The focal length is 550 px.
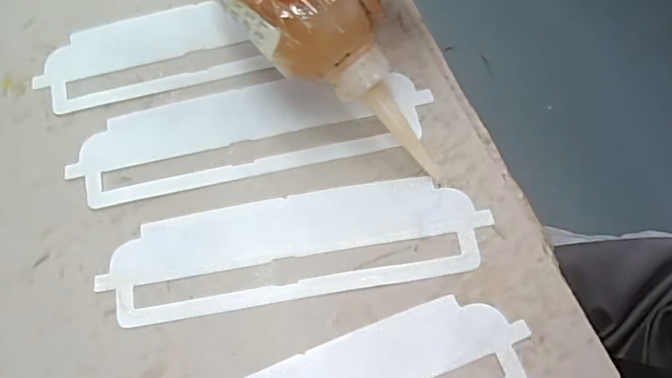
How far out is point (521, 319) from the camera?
25.8 centimetres

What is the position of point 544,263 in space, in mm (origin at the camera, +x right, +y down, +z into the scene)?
(101, 36, 266)

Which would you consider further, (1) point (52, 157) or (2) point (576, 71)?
(2) point (576, 71)

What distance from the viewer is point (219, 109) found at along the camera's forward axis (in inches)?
11.96

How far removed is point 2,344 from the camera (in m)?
0.267

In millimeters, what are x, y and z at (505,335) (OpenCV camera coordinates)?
(79, 68, 256)

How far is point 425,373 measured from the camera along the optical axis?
254 millimetres

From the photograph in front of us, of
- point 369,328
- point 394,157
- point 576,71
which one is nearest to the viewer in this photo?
point 369,328

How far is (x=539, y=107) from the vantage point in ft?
3.988

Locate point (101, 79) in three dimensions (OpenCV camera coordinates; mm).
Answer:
(-134, -63, 312)

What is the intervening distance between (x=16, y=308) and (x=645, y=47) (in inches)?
48.05

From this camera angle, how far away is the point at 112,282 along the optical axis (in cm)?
27.4

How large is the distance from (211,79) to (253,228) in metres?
0.091

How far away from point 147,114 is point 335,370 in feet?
0.560

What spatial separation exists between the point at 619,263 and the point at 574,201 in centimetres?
90.4

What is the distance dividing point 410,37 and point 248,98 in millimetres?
97

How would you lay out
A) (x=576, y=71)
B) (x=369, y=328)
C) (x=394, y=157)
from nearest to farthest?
(x=369, y=328), (x=394, y=157), (x=576, y=71)

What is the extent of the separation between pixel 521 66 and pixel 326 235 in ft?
3.372

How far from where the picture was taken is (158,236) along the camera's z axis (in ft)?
0.921

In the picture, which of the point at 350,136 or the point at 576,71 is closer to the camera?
the point at 350,136

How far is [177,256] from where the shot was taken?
10.91 inches

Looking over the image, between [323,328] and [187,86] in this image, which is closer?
[323,328]

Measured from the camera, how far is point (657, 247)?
421mm
